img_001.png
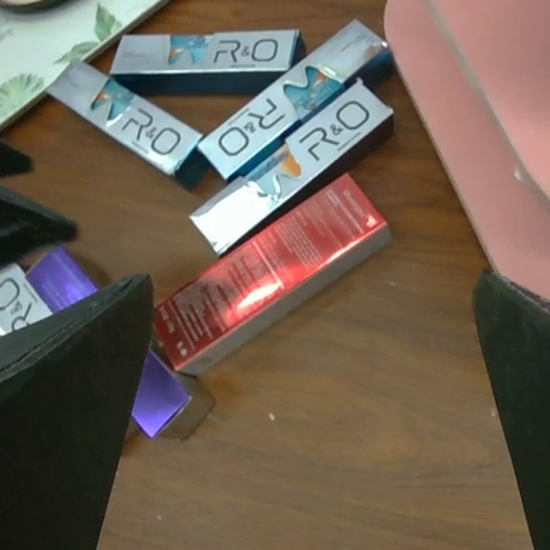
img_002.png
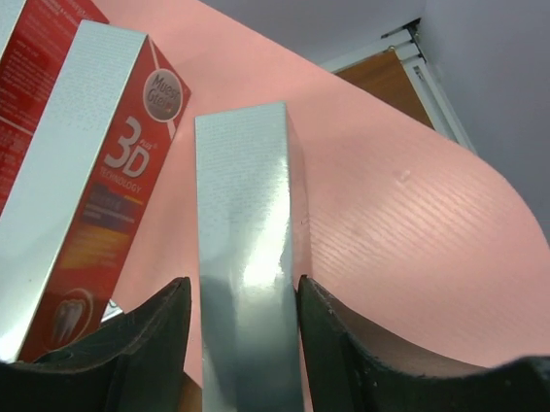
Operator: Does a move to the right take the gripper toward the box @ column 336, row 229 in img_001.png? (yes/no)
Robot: Yes.
